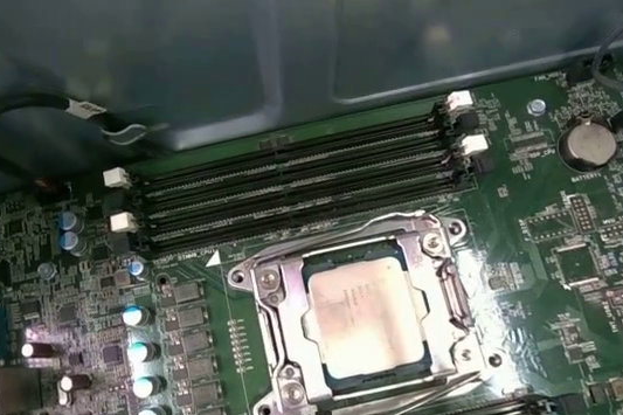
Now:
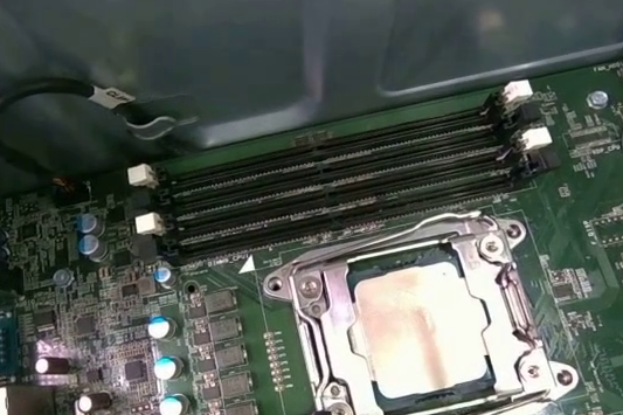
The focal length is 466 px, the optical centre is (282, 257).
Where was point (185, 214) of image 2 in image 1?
[157, 212]
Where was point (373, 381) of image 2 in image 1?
[323, 364]
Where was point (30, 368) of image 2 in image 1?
[18, 352]
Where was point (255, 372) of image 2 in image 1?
[219, 355]
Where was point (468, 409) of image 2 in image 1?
[407, 388]
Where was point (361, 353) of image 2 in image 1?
[313, 339]
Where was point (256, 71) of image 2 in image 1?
[217, 84]
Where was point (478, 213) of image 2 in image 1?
[422, 212]
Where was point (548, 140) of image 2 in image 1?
[485, 147]
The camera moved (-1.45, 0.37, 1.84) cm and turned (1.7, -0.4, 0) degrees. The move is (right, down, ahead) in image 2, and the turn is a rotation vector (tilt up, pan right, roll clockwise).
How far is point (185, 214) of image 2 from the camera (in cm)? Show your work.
Same point in image 1: (157, 212)
Lens distortion: small
Corrected for the turn = (157, 212) rotated by (-1.7, 0.4, 0) degrees = (161, 226)
Shift in x = 161 − 185 = -24 px
Pixels from centre = 161 − 282 = -121 px
Depth = (focal length × move right − pixels from centre × move ahead) / shift = (466 × (-1.45) − (-121) × 1.84) / (-24) = (-675.7 − (-222.64)) / (-24) = -453.06 / (-24) = 18.9 cm
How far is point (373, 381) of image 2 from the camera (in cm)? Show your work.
Same point in image 1: (323, 364)
Lens distortion: small
Corrected for the turn = (323, 364) rotated by (-1.7, 0.4, 0) degrees = (327, 379)
Shift in x = 327 − 373 = -46 px
Pixels from centre = 327 − 282 = 45 px
Depth = (focal length × move right − pixels from centre × move ahead) / shift = (466 × (-1.45) − 45 × 1.84) / (-46) = (-675.7 − 82.8) / (-46) = -758.5 / (-46) = 16.5 cm
